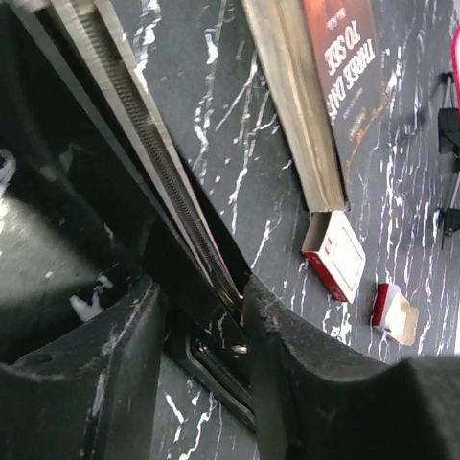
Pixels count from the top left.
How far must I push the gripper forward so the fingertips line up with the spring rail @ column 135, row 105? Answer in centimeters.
1.0 centimeters
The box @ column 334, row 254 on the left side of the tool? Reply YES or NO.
NO
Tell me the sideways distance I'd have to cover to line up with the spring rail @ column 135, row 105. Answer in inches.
0.6 inches left
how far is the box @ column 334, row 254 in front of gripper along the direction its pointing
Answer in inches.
2.8 inches
